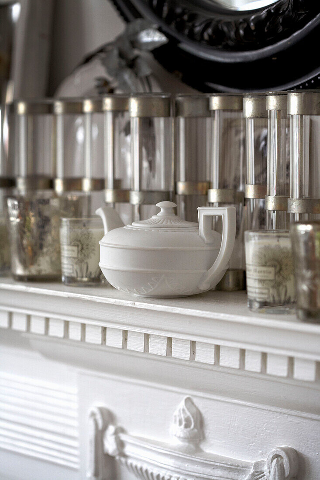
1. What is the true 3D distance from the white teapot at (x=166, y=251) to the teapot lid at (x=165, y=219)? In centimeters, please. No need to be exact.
6cm.
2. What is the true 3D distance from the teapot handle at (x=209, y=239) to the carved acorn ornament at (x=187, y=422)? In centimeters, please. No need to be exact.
30cm.
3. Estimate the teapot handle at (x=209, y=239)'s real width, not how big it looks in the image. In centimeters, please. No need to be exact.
4cm.
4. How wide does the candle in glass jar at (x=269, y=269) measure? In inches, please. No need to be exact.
2in.
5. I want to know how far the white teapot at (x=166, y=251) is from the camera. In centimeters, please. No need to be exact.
106cm.
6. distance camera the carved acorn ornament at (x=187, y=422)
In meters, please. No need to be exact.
1.21m.
